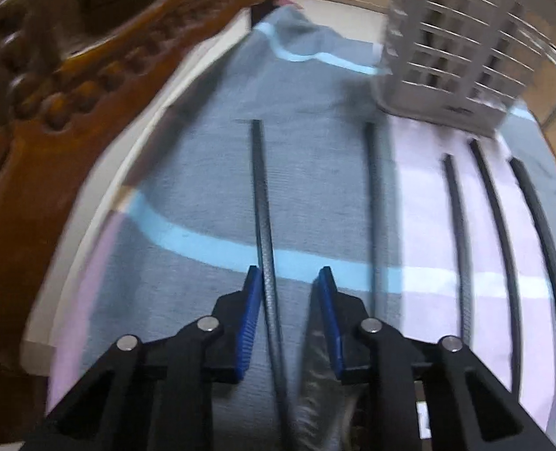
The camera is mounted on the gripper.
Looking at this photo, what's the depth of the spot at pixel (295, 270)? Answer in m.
0.130
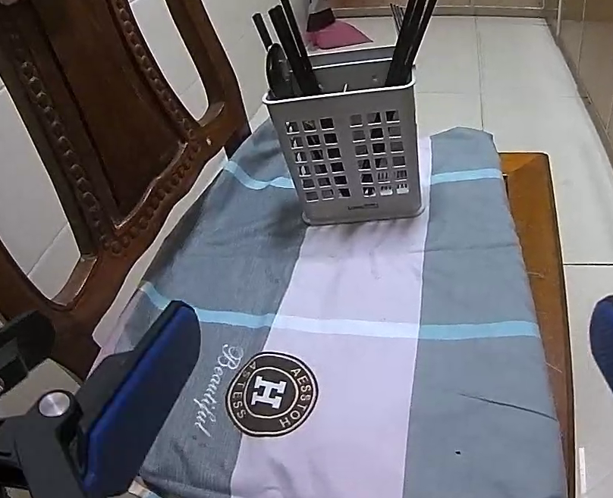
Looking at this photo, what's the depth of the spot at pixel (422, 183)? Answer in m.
0.516
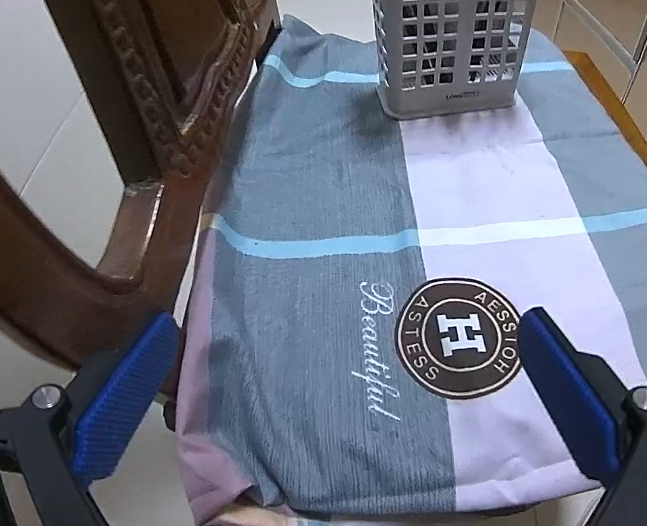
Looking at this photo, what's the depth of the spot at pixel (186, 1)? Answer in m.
0.218
